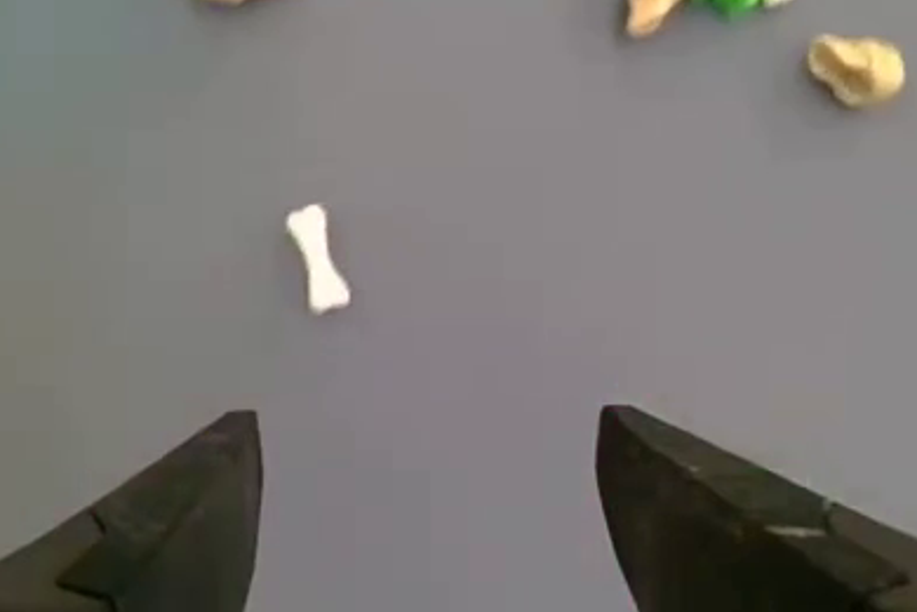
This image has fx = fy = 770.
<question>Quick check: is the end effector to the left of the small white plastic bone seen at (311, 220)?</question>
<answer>no</answer>
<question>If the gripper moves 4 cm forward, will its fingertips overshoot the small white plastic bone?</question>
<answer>no</answer>
